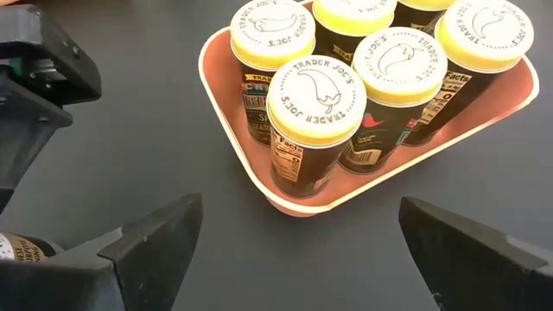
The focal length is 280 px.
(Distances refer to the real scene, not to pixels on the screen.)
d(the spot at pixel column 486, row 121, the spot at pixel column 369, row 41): 11.5 cm
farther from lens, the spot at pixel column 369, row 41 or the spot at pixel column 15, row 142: the spot at pixel column 369, row 41
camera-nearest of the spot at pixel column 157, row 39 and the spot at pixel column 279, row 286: the spot at pixel column 279, row 286
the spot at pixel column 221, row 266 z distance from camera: 20.5 cm
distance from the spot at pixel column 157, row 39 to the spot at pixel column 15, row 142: 21.0 cm
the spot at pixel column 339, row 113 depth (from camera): 13.2 cm
